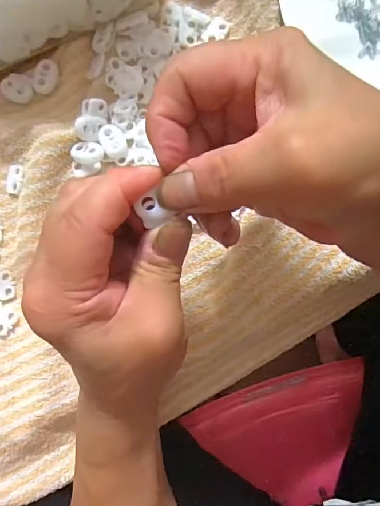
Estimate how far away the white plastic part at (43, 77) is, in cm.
27.2
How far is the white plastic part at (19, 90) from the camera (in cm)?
27.6
